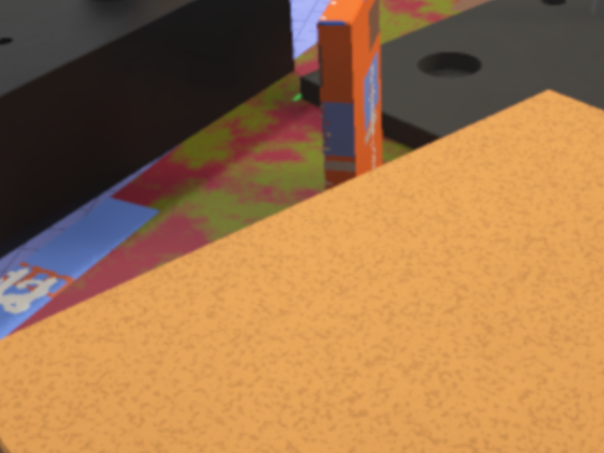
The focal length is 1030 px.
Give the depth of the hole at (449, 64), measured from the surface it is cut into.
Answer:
9 millimetres
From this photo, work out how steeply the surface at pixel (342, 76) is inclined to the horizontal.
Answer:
90 deg
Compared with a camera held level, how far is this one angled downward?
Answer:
32 deg
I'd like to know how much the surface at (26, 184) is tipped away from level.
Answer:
90 deg
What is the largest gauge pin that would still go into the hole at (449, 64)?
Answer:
29 millimetres
